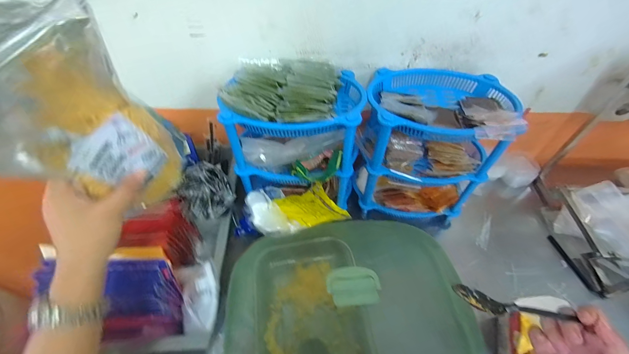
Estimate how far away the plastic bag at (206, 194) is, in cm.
55.9
